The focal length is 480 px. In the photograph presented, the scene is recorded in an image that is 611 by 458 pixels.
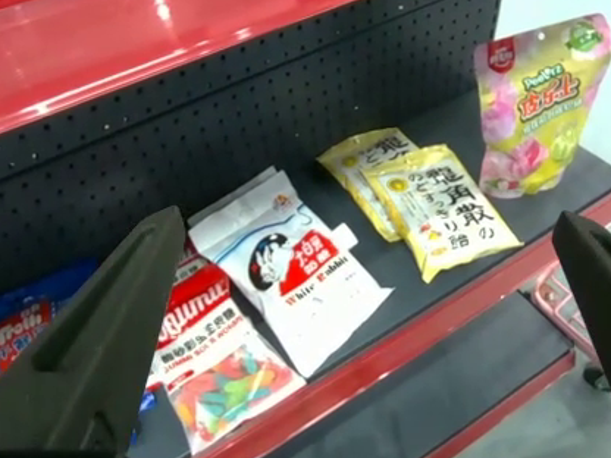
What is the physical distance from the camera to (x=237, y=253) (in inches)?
21.81

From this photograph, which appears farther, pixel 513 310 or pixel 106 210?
pixel 513 310

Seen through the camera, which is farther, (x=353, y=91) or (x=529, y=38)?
(x=353, y=91)

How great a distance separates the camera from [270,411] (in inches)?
19.01

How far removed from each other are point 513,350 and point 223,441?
0.650 meters

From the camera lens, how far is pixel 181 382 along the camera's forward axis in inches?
19.15

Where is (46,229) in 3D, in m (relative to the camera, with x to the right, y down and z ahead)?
(-0.295, 0.002, 0.568)

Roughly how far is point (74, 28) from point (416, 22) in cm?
57.4

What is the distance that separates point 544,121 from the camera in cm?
56.8

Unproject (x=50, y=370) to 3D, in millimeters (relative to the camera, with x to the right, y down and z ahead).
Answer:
(-42, 24, 81)

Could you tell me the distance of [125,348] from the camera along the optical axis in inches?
3.68

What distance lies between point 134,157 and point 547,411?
0.876 m

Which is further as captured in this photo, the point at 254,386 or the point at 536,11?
the point at 536,11

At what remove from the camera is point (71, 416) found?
73mm

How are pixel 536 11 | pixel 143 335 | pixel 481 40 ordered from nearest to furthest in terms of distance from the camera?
pixel 143 335 < pixel 481 40 < pixel 536 11

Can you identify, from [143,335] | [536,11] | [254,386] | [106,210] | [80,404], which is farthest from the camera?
[536,11]

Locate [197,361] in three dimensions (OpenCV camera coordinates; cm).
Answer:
(-11.0, 13.7, 49.4)

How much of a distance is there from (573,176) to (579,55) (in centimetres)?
17.2

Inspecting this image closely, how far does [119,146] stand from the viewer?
55.4cm

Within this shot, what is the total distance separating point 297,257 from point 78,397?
0.475 meters

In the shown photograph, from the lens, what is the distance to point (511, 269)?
0.573 metres

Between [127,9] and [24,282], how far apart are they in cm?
51.2

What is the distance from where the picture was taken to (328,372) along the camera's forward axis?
0.504 metres
